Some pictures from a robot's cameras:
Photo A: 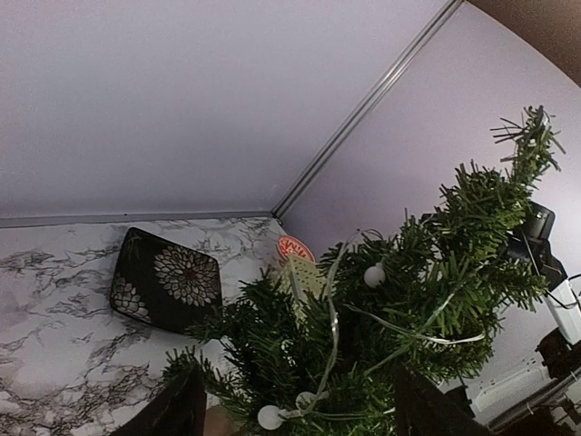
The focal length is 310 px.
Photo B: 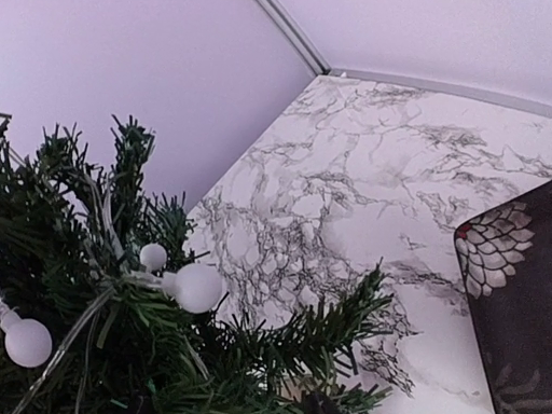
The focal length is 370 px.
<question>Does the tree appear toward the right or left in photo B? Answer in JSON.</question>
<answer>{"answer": "left"}</answer>
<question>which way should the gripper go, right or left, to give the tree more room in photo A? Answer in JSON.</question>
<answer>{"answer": "left"}</answer>
